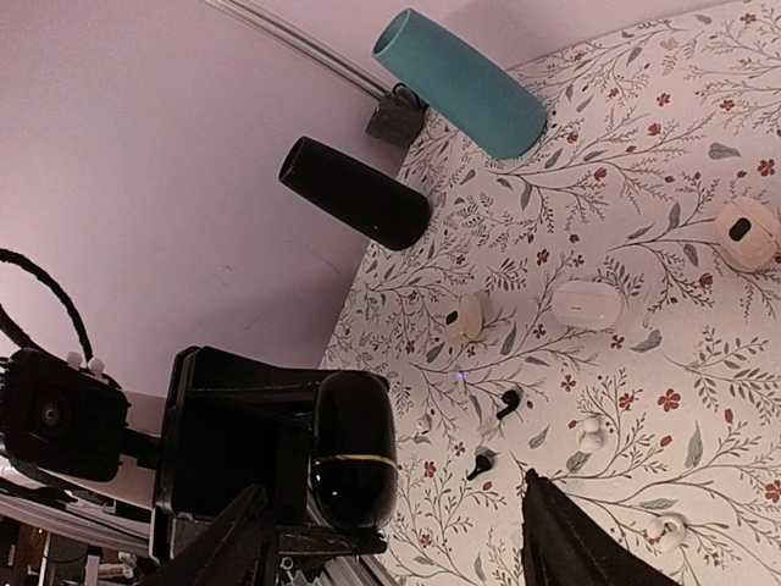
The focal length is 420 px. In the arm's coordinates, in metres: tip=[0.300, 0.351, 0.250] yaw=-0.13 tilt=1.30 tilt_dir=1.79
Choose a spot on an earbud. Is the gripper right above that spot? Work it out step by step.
Earbud: pixel (510, 397)
Going straight down, the gripper lands at: (397, 503)
Gap right in the image ≈ -0.117 m (measured in the arm's xy plane; from this camera angle, the point appears right of the landing spot)
Gap up in the image ≈ 0.135 m
Image right, in the arm's axes = (cos(yaw), sin(yaw)) = (cos(-0.13), sin(-0.13)) = (0.992, -0.130)
Image up, in the arm's axes = (-sin(yaw), cos(yaw)) = (0.130, 0.992)
Move = gap right · image right + gap up · image up = -0.117 · (0.992, -0.130) + 0.135 · (0.130, 0.992) = (-0.099, 0.149) m
Target = tip + move = (0.300, 0.351) + (-0.099, 0.149) = (0.201, 0.500) m
Distance to move = √((-0.099)² + 0.149²) = 0.179 m
Lined up (within 0.02 m)? 0.179 ≥ 0.02, so no
